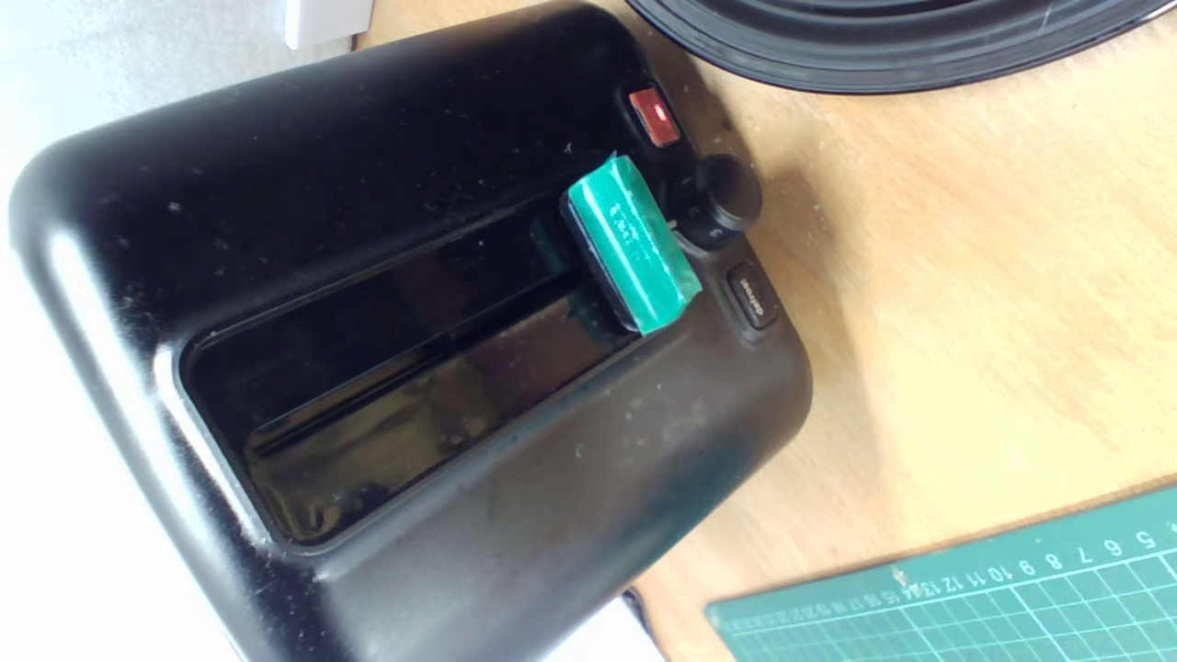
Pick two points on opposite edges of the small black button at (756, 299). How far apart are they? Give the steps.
Real size: about 2.8 cm
Endpoints: (738, 265), (770, 324)
Size in pixels = sqrt((770 - 738)^2 + (324 - 265)^2) = 67 px
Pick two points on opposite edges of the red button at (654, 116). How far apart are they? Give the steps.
Real size: about 2.6 cm
Endpoints: (641, 90), (669, 144)
Size in pixels = sqrt((669 - 641)^2 + (144 - 90)^2) = 61 px
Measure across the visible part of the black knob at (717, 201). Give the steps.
Real size: about 3.0 cm
Endpoints: (689, 178), (748, 227)
Size in pixels = sqrt((748 - 689)^2 + (227 - 178)^2) = 77 px
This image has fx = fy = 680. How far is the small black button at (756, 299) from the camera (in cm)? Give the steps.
Depth = focal length * real size / size in pixels = 680 * 2.8 / 67 = 28.4 cm
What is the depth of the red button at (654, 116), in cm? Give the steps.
Depth = focal length * real size / size in pixels = 680 * 2.6 / 61 = 29.0 cm
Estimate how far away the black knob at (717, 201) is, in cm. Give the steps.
Depth = focal length * real size / size in pixels = 680 * 3.0 / 77 = 26.5 cm
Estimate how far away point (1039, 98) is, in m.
0.223
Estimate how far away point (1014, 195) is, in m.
0.242
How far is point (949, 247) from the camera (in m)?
0.268
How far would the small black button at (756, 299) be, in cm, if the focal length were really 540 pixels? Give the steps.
Depth = focal length * real size / size in pixels = 540 * 2.8 / 67 = 22.6 cm
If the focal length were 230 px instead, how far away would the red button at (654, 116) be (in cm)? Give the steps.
Depth = focal length * real size / size in pixels = 230 * 2.6 / 61 = 9.8 cm
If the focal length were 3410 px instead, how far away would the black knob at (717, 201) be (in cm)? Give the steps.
Depth = focal length * real size / size in pixels = 3410 * 3.0 / 77 = 132.9 cm
